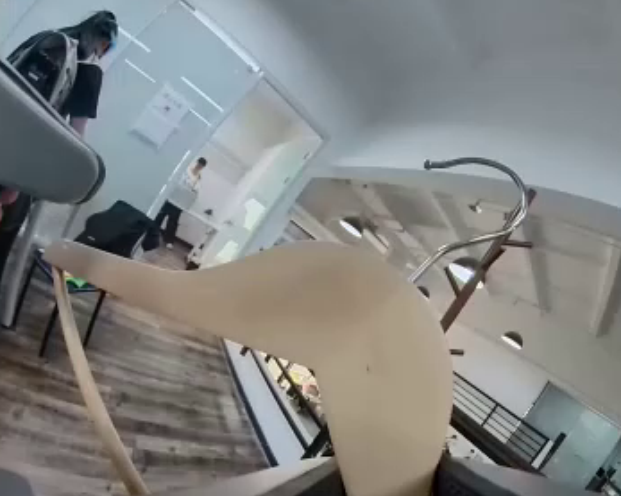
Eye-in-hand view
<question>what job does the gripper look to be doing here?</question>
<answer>It seems to be handling a clothes hanger, maybe to hang it up or take it off a rack.</answer>
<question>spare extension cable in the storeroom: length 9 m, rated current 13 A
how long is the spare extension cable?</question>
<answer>The spare extension cable is 9 m long.</answer>
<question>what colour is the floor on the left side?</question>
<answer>It's a greyish brown wood-look floor.</answer>
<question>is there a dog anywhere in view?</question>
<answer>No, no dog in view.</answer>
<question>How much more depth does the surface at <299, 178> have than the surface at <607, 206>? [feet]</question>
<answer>approximately 8 feet</answer>
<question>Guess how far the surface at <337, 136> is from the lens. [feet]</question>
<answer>approximately 10 feet</answer>
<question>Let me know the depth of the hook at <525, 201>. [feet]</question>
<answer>approximately 2 feet</answer>
